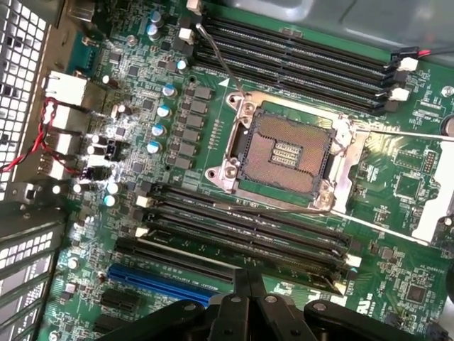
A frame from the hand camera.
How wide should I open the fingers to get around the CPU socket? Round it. approx. 2 inches
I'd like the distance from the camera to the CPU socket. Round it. approx. 8 inches
